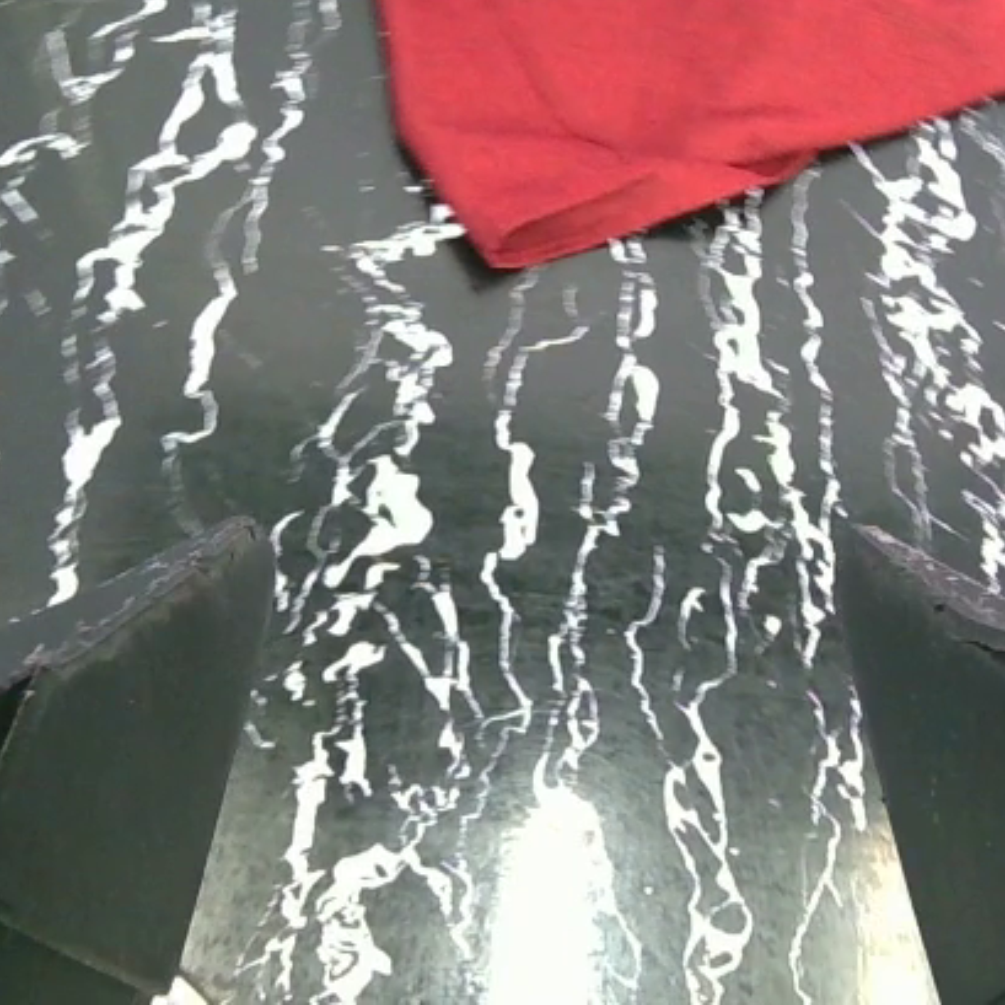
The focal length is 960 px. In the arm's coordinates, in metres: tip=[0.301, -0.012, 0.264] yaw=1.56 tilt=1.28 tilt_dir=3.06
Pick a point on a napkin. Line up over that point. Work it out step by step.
Napkin: at (617, 47)
Where the gripper would land: (409, 717)
Gap right in the picture ≈ 0.083 m
Gap up in the picture ≈ 0.353 m
Picture right, in the arm's axes = (cos(yaw), sin(yaw)) = (cos(1.56), sin(1.56)) = (0.011, 1.000)
Picture up, in the arm's axes = (-sin(yaw), cos(yaw)) = (-1.000, 0.011)
Move = gap right · picture right + gap up · picture up = 0.083 · (0.011, 1.000) + 0.353 · (-1.000, 0.011) = (-0.352, 0.087) m
Goal = tip + move = (0.301, -0.012) + (-0.352, 0.087) = (-0.051, 0.075) m
Length of the move = √((-0.352)² + 0.087²) = 0.363 m
Already lined up (within 0.02 m)? 0.363 ≥ 0.02, so no
